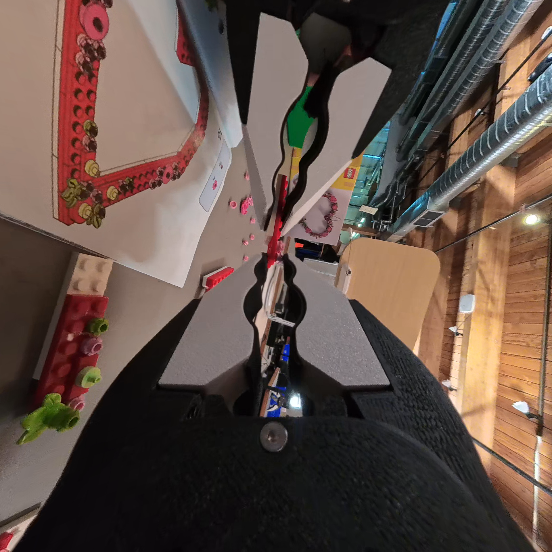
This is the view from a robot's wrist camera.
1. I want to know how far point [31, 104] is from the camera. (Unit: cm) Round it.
7 centimeters
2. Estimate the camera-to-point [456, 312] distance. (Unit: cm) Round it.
395 centimeters
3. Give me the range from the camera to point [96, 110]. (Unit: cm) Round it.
8 centimeters
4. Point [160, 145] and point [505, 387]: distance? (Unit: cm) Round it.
410 centimeters
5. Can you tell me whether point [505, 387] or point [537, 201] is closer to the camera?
point [537, 201]
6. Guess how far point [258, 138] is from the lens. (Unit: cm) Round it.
12 centimeters
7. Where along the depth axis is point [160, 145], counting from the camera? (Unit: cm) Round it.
12 centimeters
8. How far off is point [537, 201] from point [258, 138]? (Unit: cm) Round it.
336 centimeters
